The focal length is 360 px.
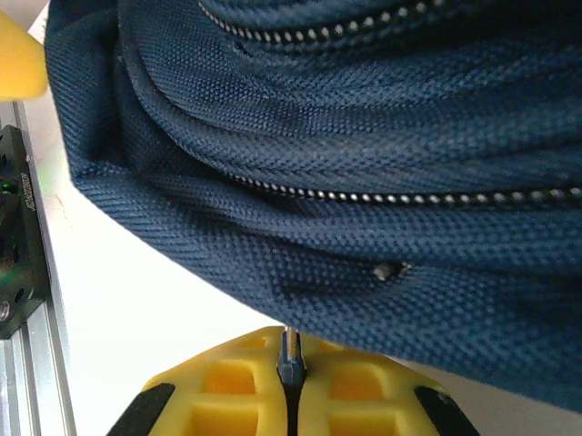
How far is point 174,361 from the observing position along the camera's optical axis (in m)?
0.164

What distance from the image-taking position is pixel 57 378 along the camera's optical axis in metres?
0.204

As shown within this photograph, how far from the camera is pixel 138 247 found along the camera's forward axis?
0.198 m

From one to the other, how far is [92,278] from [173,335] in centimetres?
8.1

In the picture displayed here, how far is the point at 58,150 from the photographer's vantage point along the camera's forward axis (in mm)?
283

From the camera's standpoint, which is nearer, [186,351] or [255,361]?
[255,361]

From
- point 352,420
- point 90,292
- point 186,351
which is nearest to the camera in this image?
point 352,420

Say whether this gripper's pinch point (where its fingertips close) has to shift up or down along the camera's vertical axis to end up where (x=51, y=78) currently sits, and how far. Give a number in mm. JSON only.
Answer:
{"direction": "up", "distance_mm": 77}

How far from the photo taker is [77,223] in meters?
0.239

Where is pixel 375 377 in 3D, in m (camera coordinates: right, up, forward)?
(0.017, -0.031, 0.070)

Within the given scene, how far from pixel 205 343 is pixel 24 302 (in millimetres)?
158

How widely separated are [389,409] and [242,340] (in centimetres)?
3.7

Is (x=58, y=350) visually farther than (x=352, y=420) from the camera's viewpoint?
Yes

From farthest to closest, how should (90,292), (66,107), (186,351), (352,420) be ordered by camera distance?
1. (90,292)
2. (186,351)
3. (66,107)
4. (352,420)

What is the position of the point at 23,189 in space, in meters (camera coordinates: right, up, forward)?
(-0.215, 0.023, 0.286)

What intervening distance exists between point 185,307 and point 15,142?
0.274m

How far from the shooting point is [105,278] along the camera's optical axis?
20.7 cm

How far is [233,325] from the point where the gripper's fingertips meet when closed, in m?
0.065

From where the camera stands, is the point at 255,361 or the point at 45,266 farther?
the point at 45,266

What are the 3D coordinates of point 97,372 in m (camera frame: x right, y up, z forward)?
(-0.102, -0.083, 0.188)

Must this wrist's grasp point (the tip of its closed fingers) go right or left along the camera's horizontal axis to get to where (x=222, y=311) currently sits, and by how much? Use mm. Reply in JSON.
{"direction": "left", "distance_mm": 31}

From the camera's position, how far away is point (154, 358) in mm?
170

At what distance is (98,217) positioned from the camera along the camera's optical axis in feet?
0.745

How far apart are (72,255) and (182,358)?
0.123m

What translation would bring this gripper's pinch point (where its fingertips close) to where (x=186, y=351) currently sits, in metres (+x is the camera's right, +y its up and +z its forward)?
(-0.048, -0.027, 0.068)

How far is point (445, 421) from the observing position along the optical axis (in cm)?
5.5

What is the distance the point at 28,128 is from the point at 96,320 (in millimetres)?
232
